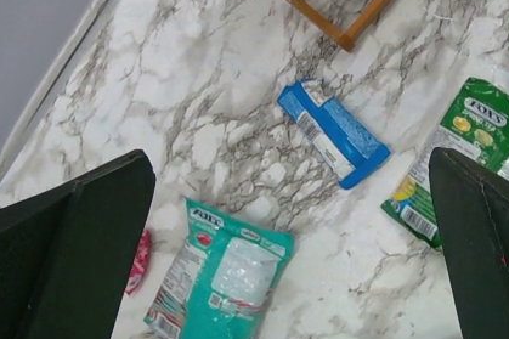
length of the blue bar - 5.0 in.
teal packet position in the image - x=218, y=300
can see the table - Yes.
